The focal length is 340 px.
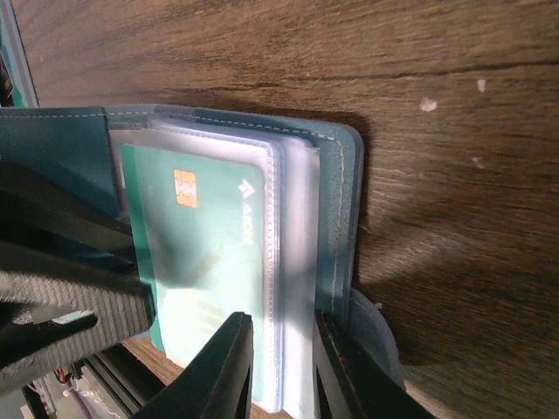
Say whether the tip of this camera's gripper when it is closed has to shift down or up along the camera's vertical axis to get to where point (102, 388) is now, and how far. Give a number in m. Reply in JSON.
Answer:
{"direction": "down", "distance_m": 0.151}

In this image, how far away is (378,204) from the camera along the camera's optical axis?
78 mm

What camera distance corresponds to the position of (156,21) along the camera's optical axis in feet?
0.365

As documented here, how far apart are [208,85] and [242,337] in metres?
0.073

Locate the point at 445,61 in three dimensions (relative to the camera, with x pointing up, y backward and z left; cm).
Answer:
(2.6, -6.0, -3.0)

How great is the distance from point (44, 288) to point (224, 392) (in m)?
0.065

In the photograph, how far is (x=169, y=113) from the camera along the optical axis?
0.350 ft

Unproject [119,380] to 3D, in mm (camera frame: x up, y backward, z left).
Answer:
(-147, -291, 137)

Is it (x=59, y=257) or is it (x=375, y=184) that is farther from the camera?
(x=59, y=257)

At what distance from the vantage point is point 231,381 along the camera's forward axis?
6.8cm

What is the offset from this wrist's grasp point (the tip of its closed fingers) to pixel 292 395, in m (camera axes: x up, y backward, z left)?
(-0.024, -0.011, -0.003)

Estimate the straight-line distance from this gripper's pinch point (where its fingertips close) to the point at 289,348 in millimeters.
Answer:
8

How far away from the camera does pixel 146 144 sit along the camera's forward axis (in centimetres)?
10.5

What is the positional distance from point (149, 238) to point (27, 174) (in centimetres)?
5.4

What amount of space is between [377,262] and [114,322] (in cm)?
8.0

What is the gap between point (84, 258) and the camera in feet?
0.435

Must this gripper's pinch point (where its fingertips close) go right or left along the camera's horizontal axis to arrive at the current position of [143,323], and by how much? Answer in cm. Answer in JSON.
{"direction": "left", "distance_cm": 4.3}

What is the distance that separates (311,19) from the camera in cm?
7.5

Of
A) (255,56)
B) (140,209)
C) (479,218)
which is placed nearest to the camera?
(479,218)

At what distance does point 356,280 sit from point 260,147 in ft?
0.138

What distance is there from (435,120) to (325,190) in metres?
0.027

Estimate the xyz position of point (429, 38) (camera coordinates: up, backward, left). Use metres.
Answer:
(0.031, -0.061, -0.027)

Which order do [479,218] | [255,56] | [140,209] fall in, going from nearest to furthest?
[479,218] < [255,56] < [140,209]

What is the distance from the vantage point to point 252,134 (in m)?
0.084

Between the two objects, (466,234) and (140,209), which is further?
(140,209)

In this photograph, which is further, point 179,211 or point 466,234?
point 179,211

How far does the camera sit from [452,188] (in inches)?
2.61
